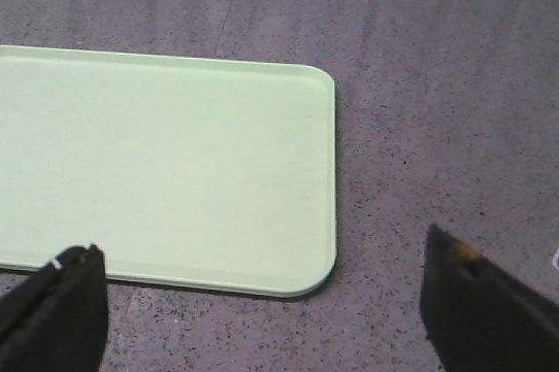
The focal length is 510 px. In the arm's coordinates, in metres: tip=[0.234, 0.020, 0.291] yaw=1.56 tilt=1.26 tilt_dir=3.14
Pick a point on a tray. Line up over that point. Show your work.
Tray: at (190, 166)
Going straight down, the gripper lands: below the picture
Gap right in the picture ≈ -0.060 m
Gap up in the picture ≈ 0.237 m
Picture right, in the arm's axes = (cos(yaw), sin(yaw)) = (cos(1.56), sin(1.56)) = (0.011, 1.000)
Picture up, in the arm's axes = (-sin(yaw), cos(yaw)) = (-1.000, 0.011)
Move = gap right · picture right + gap up · picture up = -0.060 · (0.011, 1.000) + 0.237 · (-1.000, 0.011) = (-0.238, -0.057) m
Goal = tip + move = (0.234, 0.020) + (-0.238, -0.057) = (-0.004, -0.037) m
Distance to move = √((-0.238)² + (-0.057)²) = 0.245 m
Lined up before moving (within 0.02 m)? 0.245 ≥ 0.02, so no
